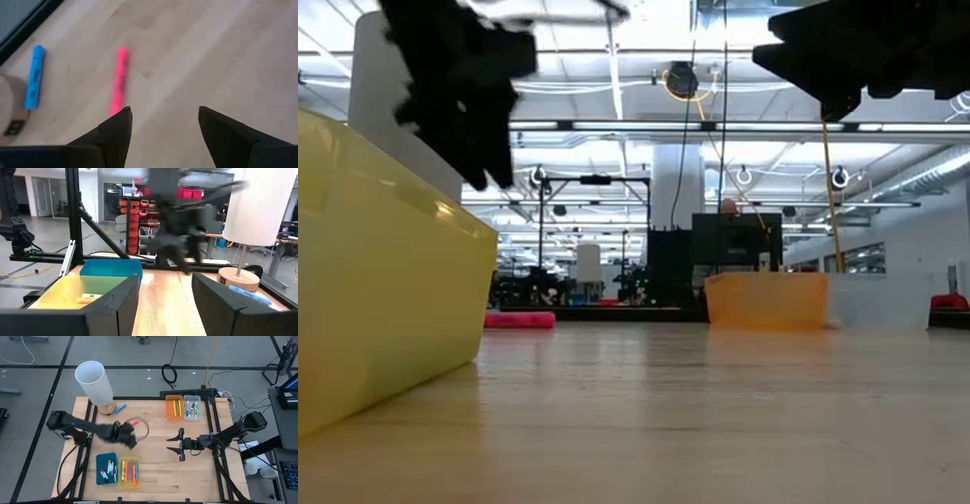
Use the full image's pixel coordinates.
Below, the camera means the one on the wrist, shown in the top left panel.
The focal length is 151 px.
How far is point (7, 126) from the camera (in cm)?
24.6
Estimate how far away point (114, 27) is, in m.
0.29
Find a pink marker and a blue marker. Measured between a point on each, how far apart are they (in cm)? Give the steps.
Pink marker: pixel (118, 81), depth ≈ 26.5 cm
Blue marker: pixel (34, 76), depth ≈ 27.8 cm
Offset in the image plane ≈ 16.1 cm
Depth offset = 27.8 - 26.5 = 1.3 cm
Straight-line distance = sqrt(offset in the image plane^2 + depth offset^2) = sqrt(16.1^2 + 1.3^2) = 16.2 cm
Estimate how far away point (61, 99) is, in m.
0.27
